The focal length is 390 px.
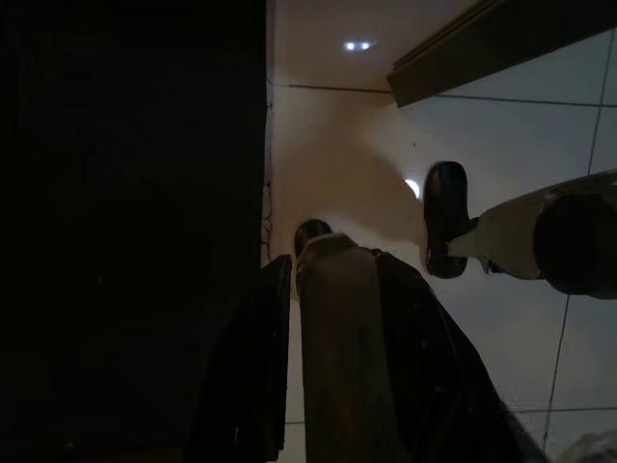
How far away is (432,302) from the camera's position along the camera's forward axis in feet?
0.280

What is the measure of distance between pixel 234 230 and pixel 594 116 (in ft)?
1.999

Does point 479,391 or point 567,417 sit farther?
point 567,417

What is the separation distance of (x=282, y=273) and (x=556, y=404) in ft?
2.829

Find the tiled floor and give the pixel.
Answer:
[501,146]

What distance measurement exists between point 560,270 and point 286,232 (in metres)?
0.376

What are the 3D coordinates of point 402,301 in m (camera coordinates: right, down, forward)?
(0.020, 0.016, 0.087)

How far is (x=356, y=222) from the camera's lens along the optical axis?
61.9 centimetres

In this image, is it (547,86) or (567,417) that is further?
(567,417)

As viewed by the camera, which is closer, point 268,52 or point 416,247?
point 268,52

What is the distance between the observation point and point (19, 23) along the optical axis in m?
0.506

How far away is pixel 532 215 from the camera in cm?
35.9

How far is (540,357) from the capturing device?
717 millimetres

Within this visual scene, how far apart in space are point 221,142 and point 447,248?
14.87 inches

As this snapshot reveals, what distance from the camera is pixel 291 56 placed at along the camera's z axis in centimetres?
56.1

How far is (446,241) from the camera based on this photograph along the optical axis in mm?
612

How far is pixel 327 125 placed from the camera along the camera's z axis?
588mm

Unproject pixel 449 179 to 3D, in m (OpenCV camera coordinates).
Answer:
(0.212, -0.078, 0.604)
